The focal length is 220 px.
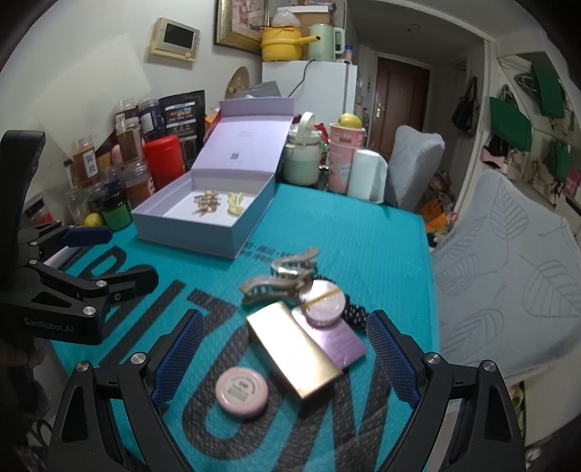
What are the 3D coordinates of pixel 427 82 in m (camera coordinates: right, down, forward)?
(2.298, -2.681, 2.326)

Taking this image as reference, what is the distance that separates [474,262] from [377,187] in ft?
0.909

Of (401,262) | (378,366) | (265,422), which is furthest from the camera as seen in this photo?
(401,262)

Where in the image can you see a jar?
[87,162]

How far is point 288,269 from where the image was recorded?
0.905 ft

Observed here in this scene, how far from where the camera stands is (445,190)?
1865 mm

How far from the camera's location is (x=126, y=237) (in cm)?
37.3

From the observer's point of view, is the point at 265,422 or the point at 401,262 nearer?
the point at 265,422

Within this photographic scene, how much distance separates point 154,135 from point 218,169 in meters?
0.208

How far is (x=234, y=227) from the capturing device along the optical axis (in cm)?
31.4

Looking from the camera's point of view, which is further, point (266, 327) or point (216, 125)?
point (216, 125)

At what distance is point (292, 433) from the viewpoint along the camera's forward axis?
15.1cm

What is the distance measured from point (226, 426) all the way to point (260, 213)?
0.356 metres

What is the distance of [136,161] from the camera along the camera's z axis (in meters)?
0.400

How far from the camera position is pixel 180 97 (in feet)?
1.542

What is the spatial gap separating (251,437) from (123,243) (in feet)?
1.318

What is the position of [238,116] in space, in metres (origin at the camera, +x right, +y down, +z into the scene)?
(-0.141, -0.387, 0.568)

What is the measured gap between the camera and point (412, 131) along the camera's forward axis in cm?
72.0
